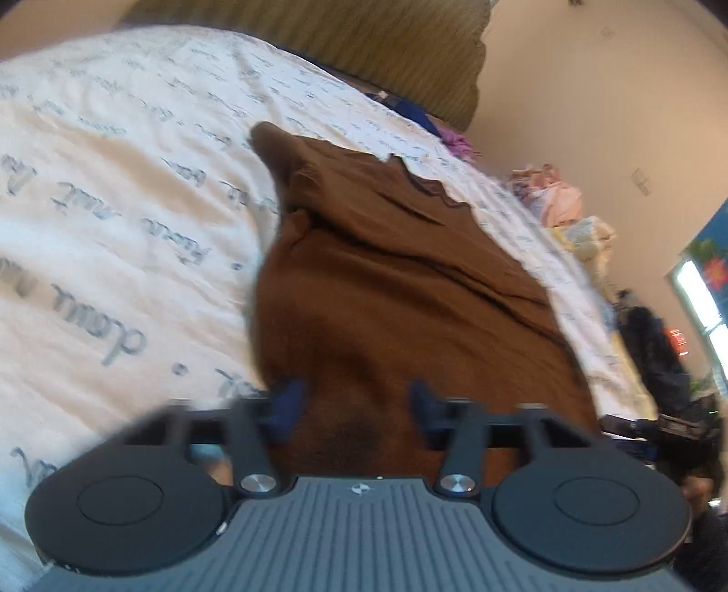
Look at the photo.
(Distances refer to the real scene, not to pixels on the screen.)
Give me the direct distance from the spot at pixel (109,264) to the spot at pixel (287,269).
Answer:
Looks like 9.8 centimeters.
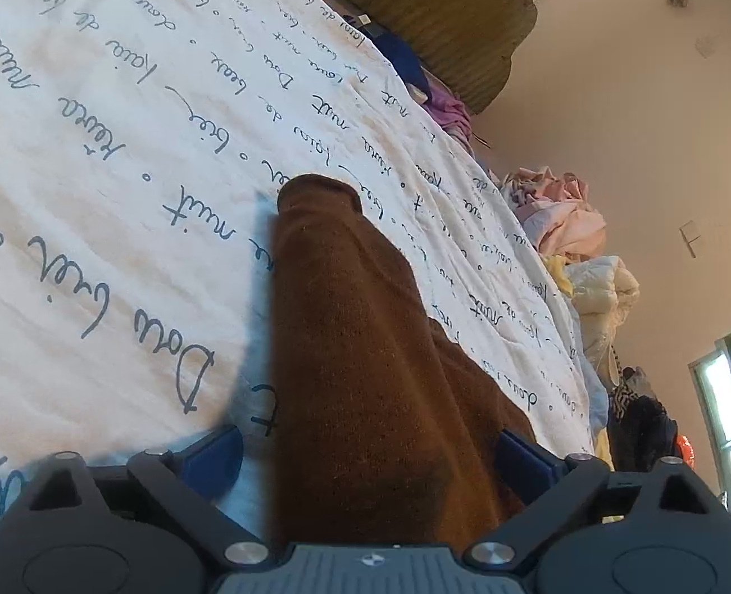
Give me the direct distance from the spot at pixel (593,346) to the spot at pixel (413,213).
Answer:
Looks like 57.2 centimeters.
